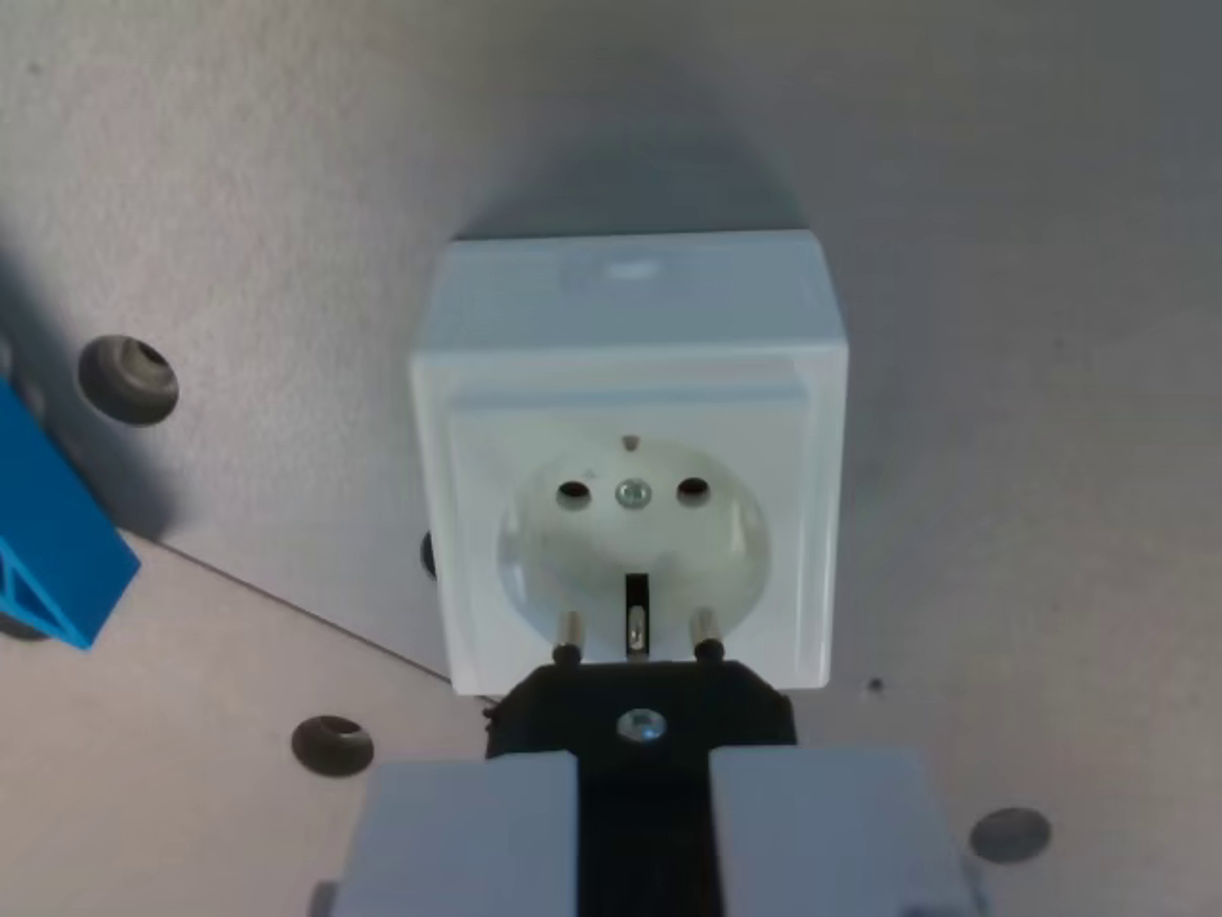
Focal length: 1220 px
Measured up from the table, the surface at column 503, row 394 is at 4.7 cm.
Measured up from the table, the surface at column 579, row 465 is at 3.4 cm.
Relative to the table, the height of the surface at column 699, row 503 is 3.2 cm.
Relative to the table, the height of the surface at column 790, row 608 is 4.9 cm.
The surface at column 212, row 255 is 0.0 cm above the table.
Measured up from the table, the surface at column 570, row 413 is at 4.9 cm.
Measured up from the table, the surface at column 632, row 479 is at 3.3 cm.
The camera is 18.9 cm above the table.
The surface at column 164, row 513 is 0.0 cm above the table.
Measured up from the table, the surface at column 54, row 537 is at 2.2 cm.
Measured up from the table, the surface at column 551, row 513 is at 3.4 cm.
